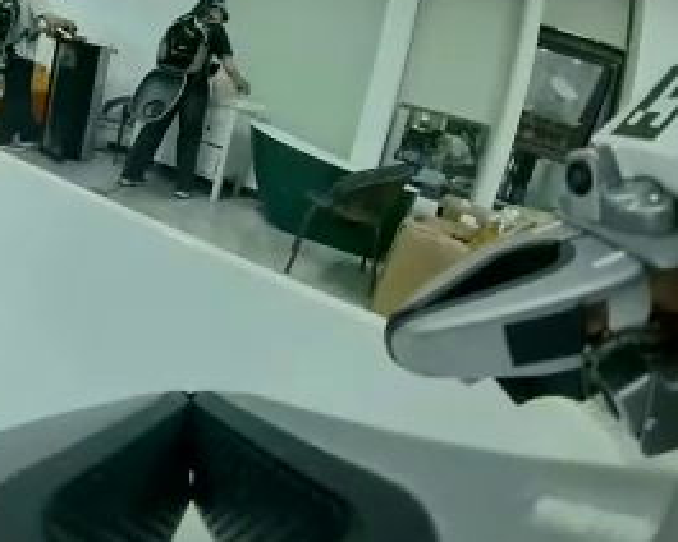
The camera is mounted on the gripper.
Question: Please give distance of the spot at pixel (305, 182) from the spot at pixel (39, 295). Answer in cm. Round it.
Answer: About 205 cm apart.

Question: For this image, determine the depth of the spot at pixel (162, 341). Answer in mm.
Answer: 494 mm, roughly.

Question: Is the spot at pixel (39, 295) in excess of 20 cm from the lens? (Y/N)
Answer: Y.

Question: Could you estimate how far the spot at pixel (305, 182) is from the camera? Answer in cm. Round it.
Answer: Maybe 245 cm.

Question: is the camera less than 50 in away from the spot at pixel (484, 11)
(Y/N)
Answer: N.

